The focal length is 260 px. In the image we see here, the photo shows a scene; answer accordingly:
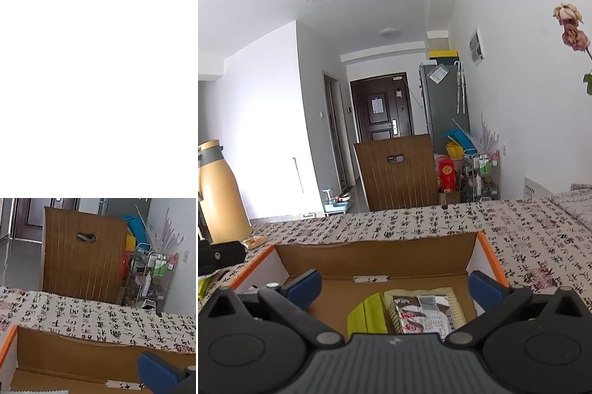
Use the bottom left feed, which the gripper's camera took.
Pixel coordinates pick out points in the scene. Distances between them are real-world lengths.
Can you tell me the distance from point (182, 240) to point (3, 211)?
2.96 meters

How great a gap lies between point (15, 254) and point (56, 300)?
126.46 inches

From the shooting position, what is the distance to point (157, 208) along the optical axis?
2.66m

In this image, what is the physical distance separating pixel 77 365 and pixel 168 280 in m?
1.90

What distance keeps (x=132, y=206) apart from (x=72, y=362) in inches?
112.63

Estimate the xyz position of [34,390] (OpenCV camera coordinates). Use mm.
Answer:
(-78, 120, 308)

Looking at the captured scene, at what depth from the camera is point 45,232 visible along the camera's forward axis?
1037 mm

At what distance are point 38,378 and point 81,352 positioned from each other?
0.224ft

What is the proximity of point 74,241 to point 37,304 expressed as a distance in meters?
0.61

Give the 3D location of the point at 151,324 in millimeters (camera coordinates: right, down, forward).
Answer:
(122, 63, 581)

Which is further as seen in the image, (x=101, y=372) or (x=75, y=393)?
(x=101, y=372)

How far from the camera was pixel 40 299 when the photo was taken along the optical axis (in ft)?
1.86

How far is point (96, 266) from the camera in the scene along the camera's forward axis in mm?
1163

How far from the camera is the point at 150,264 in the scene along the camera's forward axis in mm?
2048

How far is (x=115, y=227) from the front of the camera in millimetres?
1179

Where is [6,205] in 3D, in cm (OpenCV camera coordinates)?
(-147.9, -150.0, 393.0)

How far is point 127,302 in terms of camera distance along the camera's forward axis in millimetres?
2184

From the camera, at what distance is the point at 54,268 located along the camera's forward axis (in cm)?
109.4

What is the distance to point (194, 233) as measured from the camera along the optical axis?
181.3cm

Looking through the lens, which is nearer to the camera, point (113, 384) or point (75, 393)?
point (75, 393)
